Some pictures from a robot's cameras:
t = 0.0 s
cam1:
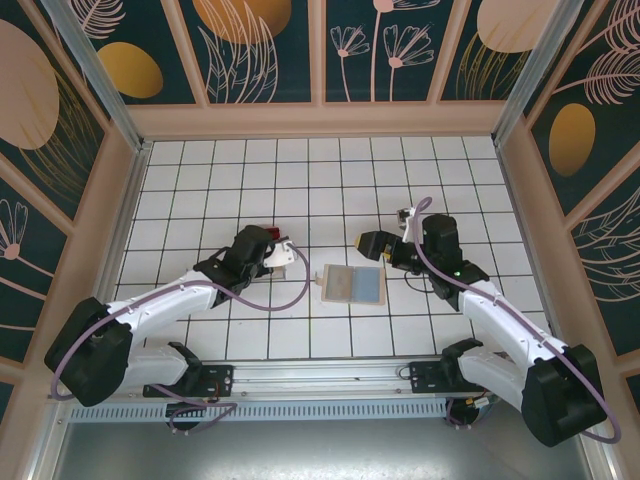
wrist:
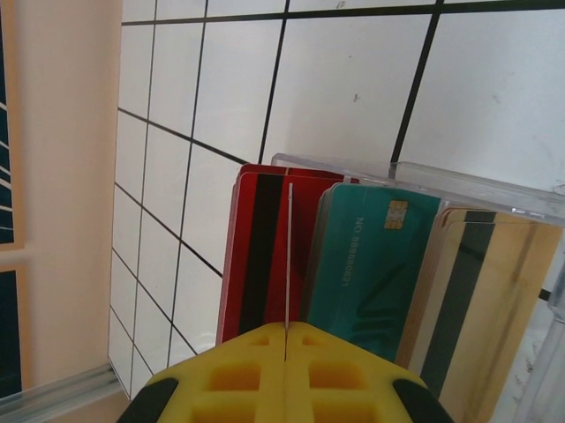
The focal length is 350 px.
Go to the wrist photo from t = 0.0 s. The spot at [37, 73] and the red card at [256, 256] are 427 millimetres apart.
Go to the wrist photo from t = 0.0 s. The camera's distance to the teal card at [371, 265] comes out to 128 millimetres.
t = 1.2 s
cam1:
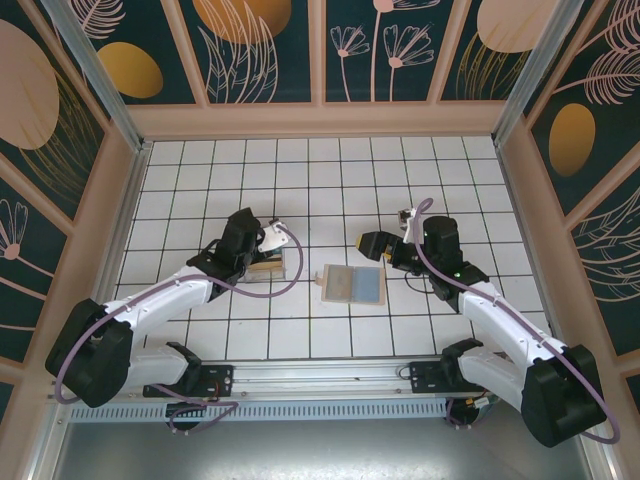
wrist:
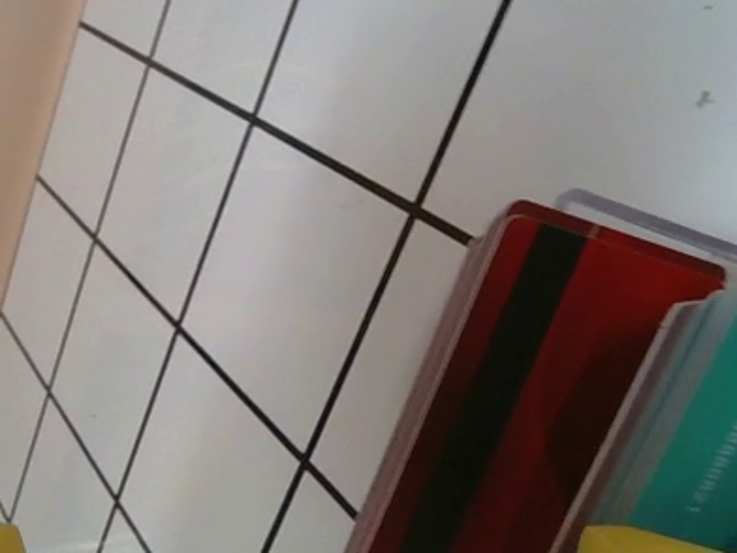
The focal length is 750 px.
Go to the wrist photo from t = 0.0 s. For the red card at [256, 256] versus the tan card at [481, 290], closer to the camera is the tan card.
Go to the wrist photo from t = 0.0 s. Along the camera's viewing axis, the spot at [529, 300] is 122 millimetres out.
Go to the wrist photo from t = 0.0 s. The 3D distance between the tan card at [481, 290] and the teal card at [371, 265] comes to 36 millimetres.
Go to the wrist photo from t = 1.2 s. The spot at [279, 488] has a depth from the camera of 276 millimetres.
